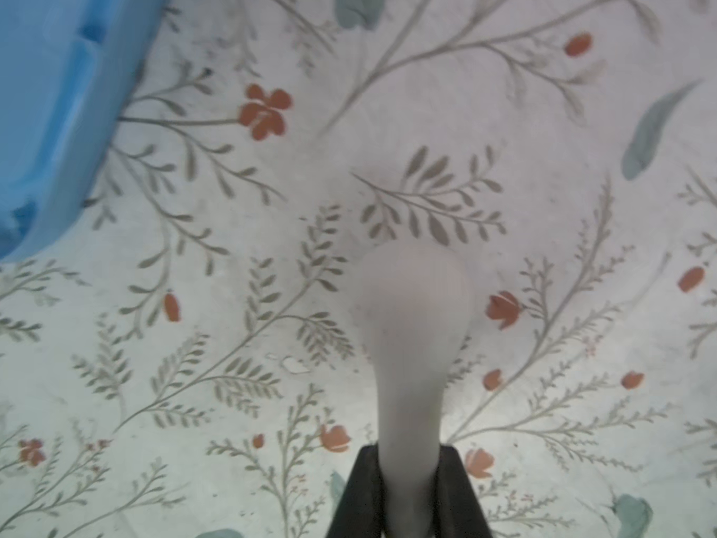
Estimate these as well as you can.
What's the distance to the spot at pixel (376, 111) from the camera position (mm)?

That's 118 mm.

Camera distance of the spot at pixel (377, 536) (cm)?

It's about 7.1 cm away.

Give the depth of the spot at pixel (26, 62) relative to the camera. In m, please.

Maybe 0.144 m.

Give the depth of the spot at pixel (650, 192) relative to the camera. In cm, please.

About 9.9 cm.

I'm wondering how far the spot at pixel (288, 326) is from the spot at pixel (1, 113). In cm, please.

Roughly 12.8 cm in a straight line.

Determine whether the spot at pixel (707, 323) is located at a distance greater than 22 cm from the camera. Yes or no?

no

